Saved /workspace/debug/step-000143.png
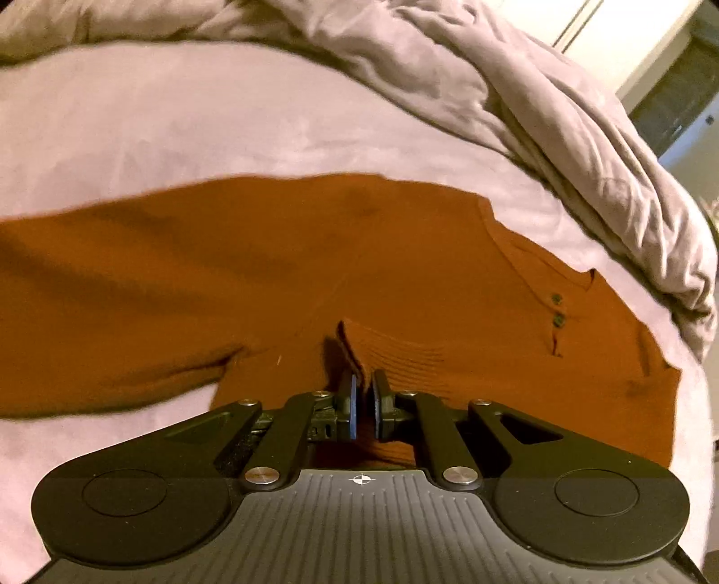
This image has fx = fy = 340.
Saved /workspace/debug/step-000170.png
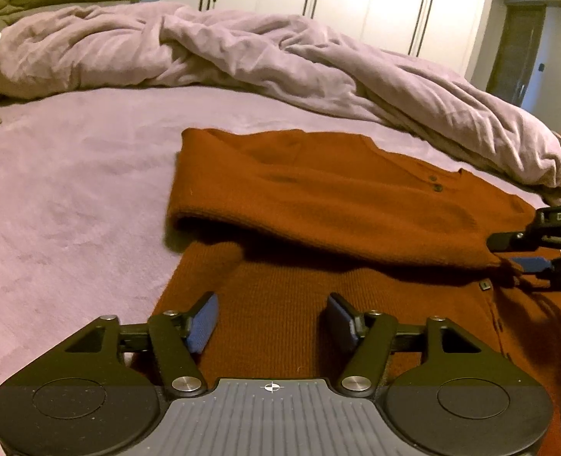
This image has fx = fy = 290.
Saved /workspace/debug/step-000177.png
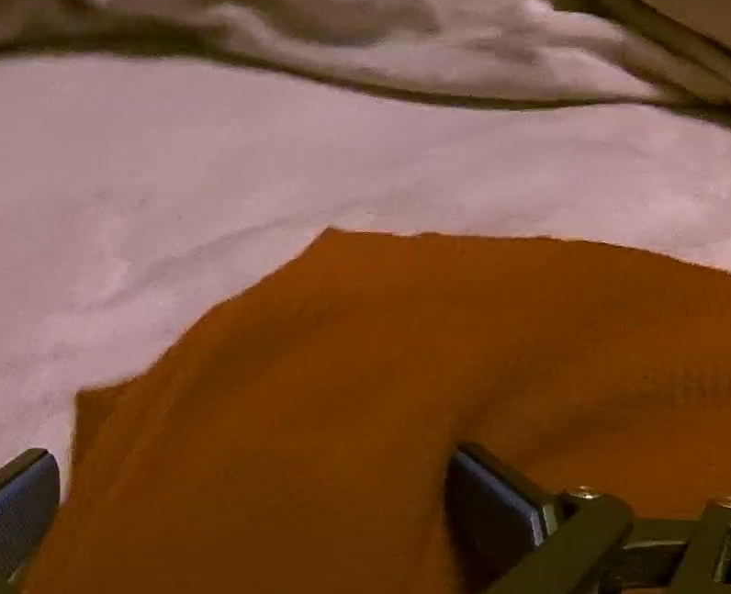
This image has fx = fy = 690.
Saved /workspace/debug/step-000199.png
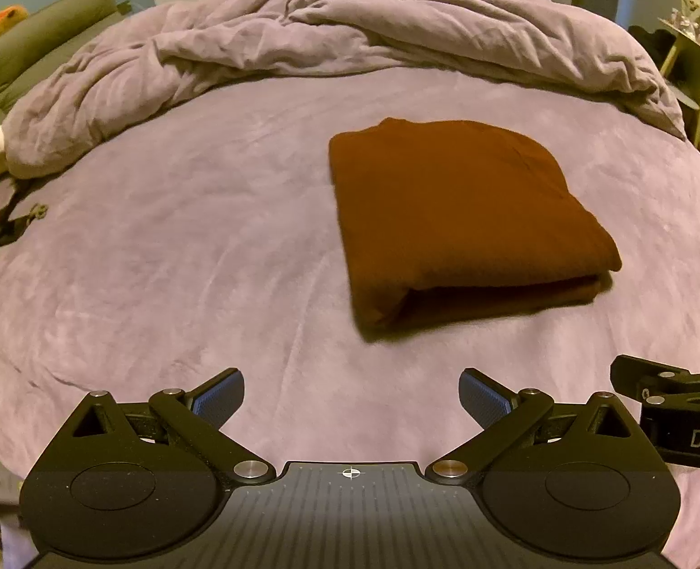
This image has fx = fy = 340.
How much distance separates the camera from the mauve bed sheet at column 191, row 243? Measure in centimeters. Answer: 35.1 centimetres
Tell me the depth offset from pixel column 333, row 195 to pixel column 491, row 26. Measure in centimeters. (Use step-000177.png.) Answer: 7.3 centimetres
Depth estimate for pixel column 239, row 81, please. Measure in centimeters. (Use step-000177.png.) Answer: 35.6 centimetres
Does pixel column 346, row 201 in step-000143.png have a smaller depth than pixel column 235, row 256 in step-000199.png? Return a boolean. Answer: true
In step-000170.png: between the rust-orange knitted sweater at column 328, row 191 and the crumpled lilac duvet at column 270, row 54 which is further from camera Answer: the crumpled lilac duvet
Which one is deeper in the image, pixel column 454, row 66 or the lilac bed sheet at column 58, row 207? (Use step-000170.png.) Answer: pixel column 454, row 66
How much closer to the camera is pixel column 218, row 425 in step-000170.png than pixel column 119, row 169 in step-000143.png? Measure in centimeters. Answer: 15.5 centimetres
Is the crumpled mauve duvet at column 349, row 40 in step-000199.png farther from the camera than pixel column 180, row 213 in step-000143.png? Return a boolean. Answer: true
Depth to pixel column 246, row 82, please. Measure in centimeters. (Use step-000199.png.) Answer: 60.5 centimetres
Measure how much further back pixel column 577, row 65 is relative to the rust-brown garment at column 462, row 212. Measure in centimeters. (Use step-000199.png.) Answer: 15.4 centimetres
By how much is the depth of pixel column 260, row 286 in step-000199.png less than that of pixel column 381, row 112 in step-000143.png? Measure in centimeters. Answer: 6.4 centimetres
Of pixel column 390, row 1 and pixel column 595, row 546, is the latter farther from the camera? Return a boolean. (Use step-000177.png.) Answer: false
